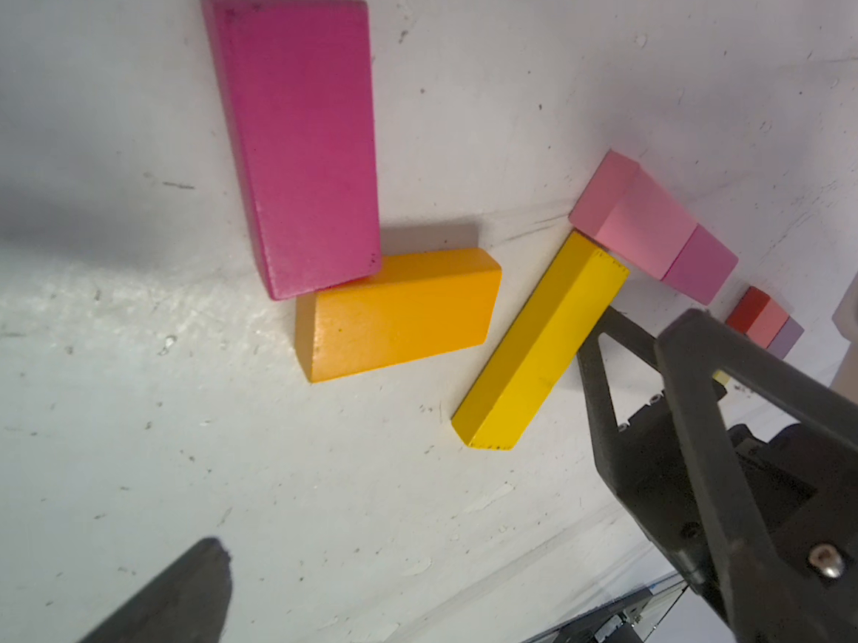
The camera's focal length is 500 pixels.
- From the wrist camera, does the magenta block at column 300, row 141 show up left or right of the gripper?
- left
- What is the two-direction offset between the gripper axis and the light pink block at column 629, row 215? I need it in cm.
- right by 5.4 centimeters, up by 2.6 centimeters
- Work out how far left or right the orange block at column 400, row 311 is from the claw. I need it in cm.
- left by 2.4 centimeters
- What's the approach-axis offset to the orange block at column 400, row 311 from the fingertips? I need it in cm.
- about 6.2 centimeters
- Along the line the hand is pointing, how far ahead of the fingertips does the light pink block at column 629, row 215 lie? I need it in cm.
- about 11.2 centimeters
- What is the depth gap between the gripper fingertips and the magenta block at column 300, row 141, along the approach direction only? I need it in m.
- about 0.043 meters
